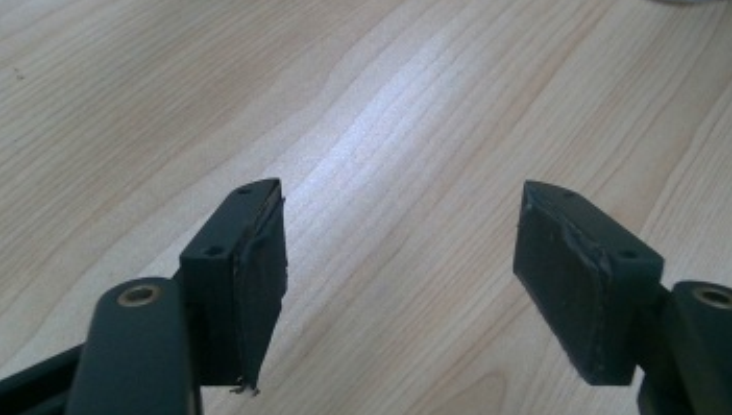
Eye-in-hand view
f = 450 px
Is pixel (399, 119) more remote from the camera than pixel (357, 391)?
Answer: Yes
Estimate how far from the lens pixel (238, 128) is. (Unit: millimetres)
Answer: 179 mm
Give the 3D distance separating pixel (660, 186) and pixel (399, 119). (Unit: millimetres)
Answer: 115 mm
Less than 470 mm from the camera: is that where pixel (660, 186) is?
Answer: Yes
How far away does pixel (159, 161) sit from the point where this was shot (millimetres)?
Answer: 171 mm
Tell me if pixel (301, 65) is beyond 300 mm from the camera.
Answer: No
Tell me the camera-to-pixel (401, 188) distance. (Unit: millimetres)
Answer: 177 mm
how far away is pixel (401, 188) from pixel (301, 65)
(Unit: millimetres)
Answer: 68 mm
